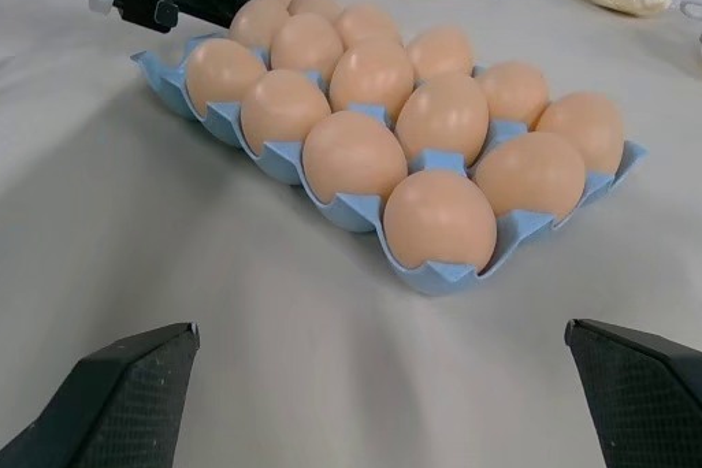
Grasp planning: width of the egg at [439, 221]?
around 4 centimeters
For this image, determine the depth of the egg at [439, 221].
around 20 centimeters
